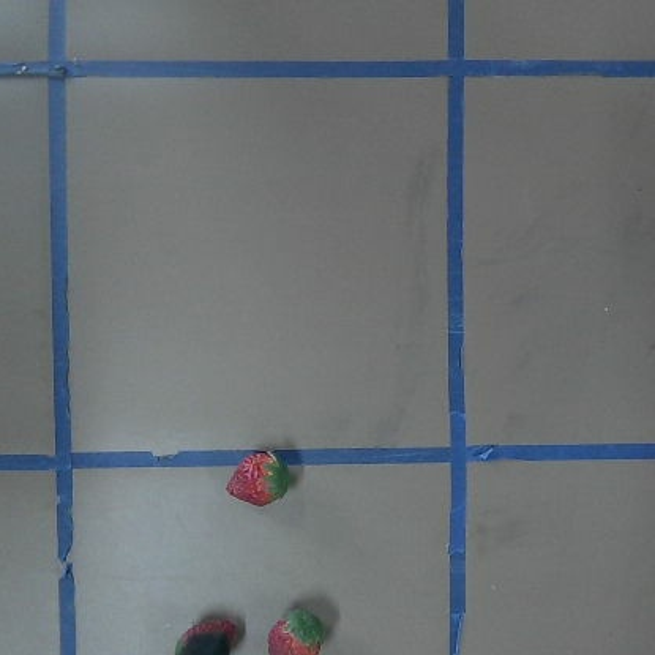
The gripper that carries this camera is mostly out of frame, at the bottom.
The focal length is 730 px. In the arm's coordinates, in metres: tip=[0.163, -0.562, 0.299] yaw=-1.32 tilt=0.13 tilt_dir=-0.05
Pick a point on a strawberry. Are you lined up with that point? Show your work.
Strawberry: at (261, 480)
Going straight down, the gripper lands at: (399, 483)
Error right in the image ≈ -0.082 m
Error up in the image ≈ 0.007 m
Image right, in the arm's axes = (cos(yaw), sin(yaw)) = (cos(-1.32), sin(-1.32)) = (0.248, -0.969)
Image up, in the arm's axes = (-sin(yaw), cos(yaw)) = (0.969, 0.248)
Move = error right · image right + error up · image up = -0.082 · (0.248, -0.969) + 0.007 · (0.969, 0.248) = (-0.014, 0.081) m
New position = tip + move = (0.163, -0.562) + (-0.014, 0.081) = (0.149, -0.481) m
Distance to move = √((-0.014)² + 0.081²) = 0.082 m
Lined up (within 0.02 m)? 0.082 ≥ 0.02, so no
